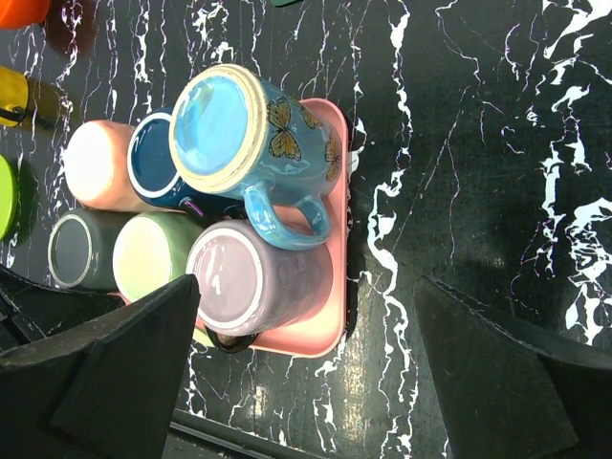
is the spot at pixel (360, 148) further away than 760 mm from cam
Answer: nope
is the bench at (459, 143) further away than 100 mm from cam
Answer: yep
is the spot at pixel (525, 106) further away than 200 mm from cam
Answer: yep
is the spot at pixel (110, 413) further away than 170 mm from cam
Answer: nope
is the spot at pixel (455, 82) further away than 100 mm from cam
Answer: yep
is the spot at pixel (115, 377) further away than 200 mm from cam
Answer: nope
